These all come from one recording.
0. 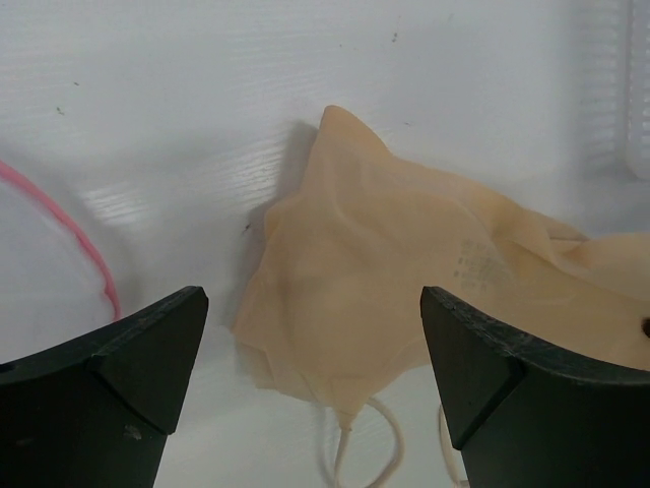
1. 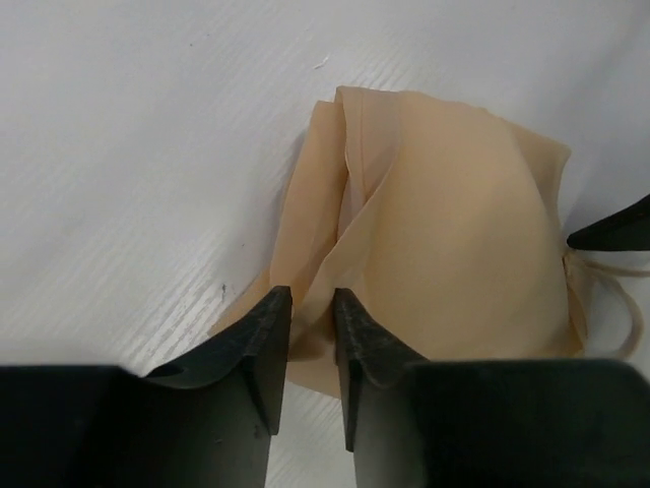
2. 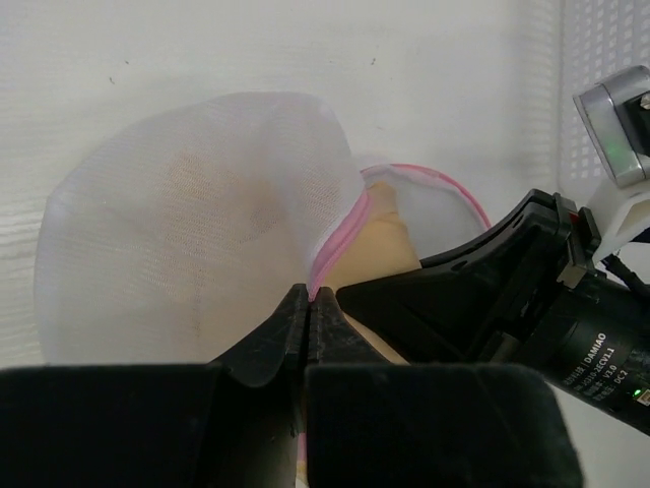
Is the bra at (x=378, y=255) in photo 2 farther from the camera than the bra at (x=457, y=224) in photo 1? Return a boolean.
True
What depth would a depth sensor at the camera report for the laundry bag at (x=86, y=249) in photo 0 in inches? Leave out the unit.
7
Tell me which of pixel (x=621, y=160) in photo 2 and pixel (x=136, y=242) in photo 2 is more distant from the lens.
pixel (x=136, y=242) in photo 2
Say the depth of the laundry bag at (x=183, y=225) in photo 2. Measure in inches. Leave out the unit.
10
